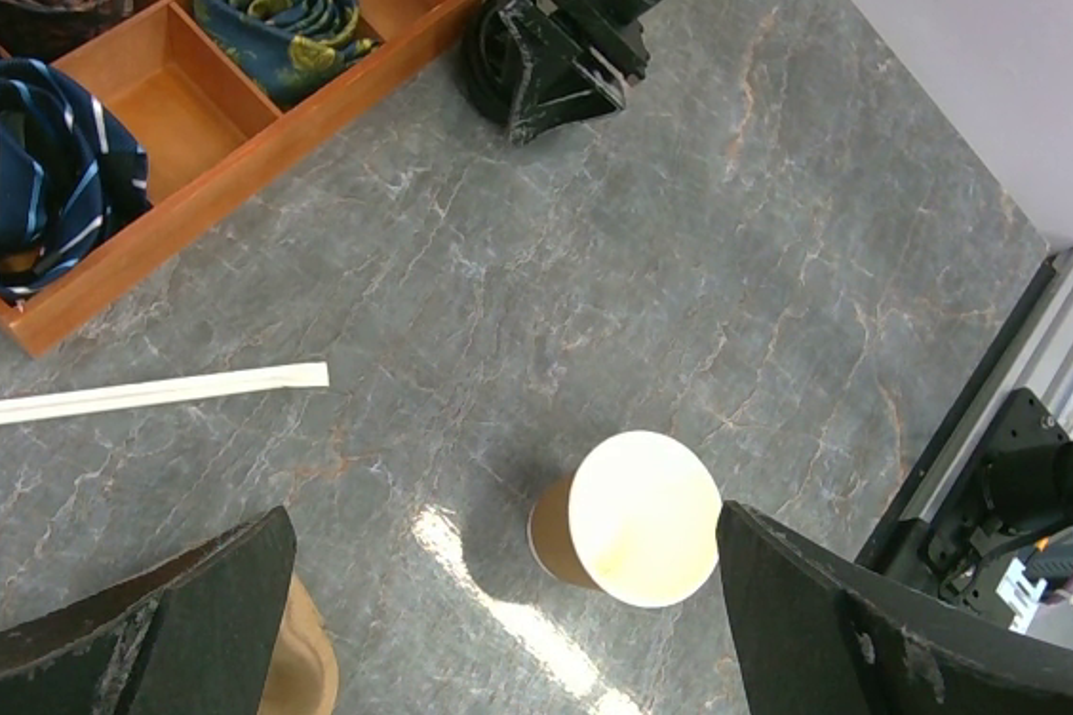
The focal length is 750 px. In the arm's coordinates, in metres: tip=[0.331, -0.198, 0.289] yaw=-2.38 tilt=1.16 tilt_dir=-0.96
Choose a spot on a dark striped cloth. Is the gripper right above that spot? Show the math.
Dark striped cloth: at (29, 177)
Where the gripper would land: (344, 592)
Offset right in the picture ≈ -0.157 m
Offset up in the picture ≈ 0.175 m
Picture right, in the arm's axes = (cos(yaw), sin(yaw)) = (cos(-2.38), sin(-2.38)) = (-0.724, -0.690)
Picture up, in the arm's axes = (-sin(yaw), cos(yaw)) = (0.690, -0.724)
Move = offset right × picture right + offset up × picture up = -0.157 × (-0.724, -0.690) + 0.175 × (0.690, -0.724) = (0.234, -0.018) m
Target = tip + move = (0.331, -0.198) + (0.234, -0.018) = (0.565, -0.216) m
Length of the move = √(0.234² + (-0.018)²) = 0.235 m
Lined up (within 0.02 m)? 0.235 ≥ 0.02, so no
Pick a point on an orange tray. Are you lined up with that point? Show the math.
Orange tray: at (155, 69)
Where the gripper would land: (344, 592)
Offset right in the picture ≈ -0.125 m
Offset up in the picture ≈ 0.288 m
Picture right, in the arm's axes = (cos(yaw), sin(yaw)) = (cos(-2.38), sin(-2.38)) = (-0.724, -0.690)
Picture up, in the arm's axes = (-sin(yaw), cos(yaw)) = (0.690, -0.724)
Move = offset right × picture right + offset up × picture up = -0.125 × (-0.724, -0.690) + 0.288 × (0.690, -0.724) = (0.289, -0.122) m
Target = tip + move = (0.331, -0.198) + (0.289, -0.122) = (0.620, -0.320) m
Length of the move = √(0.289² + (-0.122)²) = 0.314 m
Lined up (within 0.02 m)? 0.314 ≥ 0.02, so no
